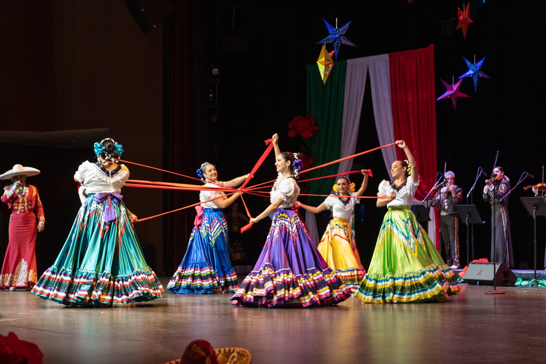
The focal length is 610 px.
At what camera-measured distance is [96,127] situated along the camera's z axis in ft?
34.1

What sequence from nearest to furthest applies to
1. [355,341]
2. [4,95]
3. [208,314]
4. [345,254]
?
[355,341] → [208,314] → [345,254] → [4,95]

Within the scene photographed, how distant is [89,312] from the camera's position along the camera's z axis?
208 inches

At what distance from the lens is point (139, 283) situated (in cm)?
557

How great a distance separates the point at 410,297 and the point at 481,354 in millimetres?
2493

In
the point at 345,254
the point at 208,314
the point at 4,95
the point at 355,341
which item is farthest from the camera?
the point at 4,95

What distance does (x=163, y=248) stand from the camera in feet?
34.9

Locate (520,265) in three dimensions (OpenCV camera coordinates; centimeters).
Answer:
(385, 129, 942)

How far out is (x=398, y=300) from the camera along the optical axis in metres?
5.86

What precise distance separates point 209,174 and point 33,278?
2.77 meters

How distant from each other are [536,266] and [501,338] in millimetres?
6216

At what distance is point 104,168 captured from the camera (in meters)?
5.77

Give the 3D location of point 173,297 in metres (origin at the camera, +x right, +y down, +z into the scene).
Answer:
(-1.12, 1.30, 6.82)

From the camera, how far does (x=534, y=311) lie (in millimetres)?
5414

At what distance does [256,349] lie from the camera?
11.6 feet

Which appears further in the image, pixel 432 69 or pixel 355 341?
pixel 432 69

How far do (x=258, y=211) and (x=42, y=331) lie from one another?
7.01m

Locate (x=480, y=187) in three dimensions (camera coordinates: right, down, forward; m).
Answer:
(3.46, 0.10, 10.09)

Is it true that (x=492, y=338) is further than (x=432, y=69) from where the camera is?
No

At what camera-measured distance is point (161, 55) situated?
1064 centimetres

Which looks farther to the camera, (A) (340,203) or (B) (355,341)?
(A) (340,203)

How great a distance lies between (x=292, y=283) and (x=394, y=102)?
5528mm

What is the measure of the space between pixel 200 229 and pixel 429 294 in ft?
9.55
